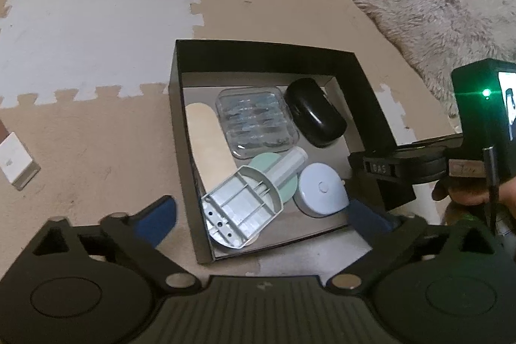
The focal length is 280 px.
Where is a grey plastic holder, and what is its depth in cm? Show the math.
Position in the image: (242, 209)
Edge pixels: (238, 169), (276, 217)
Size in pixels = √((276 − 238)² + (217 − 169)²) = 61 px
Real size ≈ 4.9 cm
Distance = focal length × real size / size in pixels = 280 × 4.9 / 61 = 22.5 cm
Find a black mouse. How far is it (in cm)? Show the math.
Position in the image: (315, 117)
Edge pixels: (290, 83), (335, 142)
Size in pixels = √((335 − 290)² + (142 − 83)²) = 74 px
Real size ≈ 8.0 cm
Distance = focal length × real size / size in pixels = 280 × 8.0 / 74 = 30.3 cm
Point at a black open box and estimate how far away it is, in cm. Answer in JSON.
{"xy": [264, 46], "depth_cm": 25.6}
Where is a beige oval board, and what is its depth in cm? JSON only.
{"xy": [206, 137], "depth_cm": 24.7}
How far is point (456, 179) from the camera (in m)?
0.165
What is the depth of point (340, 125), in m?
0.295
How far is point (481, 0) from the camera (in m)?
0.330
